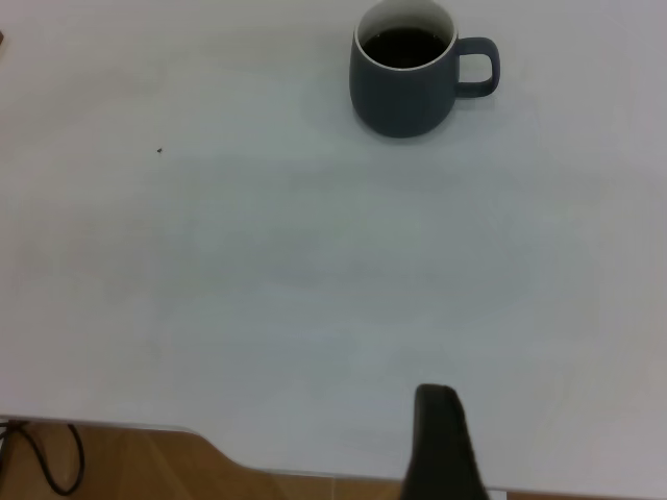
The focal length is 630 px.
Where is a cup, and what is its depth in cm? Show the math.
Pixel: (399, 101)
Endpoints: (350, 68), (499, 68)
Size in pixels = 499 − 350 = 149 px
Physical size ≈ 13.6 cm
Distance = focal length × physical size / size in pixels = 630 × 13.6 / 149 = 57.5 cm
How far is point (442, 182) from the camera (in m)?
0.559
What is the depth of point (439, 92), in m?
0.521
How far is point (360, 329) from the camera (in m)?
0.502
